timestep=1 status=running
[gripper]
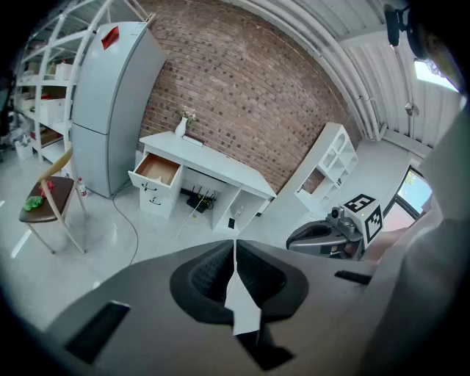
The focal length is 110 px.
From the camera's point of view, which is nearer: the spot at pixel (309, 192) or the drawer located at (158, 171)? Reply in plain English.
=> the drawer located at (158, 171)
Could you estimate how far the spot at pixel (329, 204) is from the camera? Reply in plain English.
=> About 2022 mm from the camera.
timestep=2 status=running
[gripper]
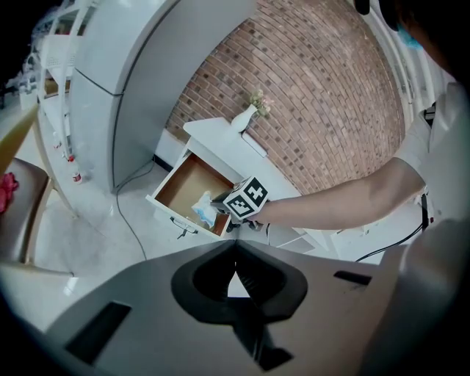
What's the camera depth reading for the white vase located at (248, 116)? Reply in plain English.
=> I'd estimate 733 mm.
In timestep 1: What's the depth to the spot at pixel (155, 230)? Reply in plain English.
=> The spot at pixel (155, 230) sits about 947 mm away.
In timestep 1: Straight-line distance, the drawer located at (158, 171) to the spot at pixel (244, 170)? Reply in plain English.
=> Roughly 928 mm.
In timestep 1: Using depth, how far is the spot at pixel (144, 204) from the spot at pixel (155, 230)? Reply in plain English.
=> Best guess: 299 mm.
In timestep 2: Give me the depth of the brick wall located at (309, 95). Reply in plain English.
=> About 656 mm from the camera.
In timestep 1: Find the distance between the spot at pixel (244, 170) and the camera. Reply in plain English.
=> Its depth is about 1348 mm.
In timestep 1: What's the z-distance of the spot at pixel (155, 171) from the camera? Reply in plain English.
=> 841 mm from the camera.
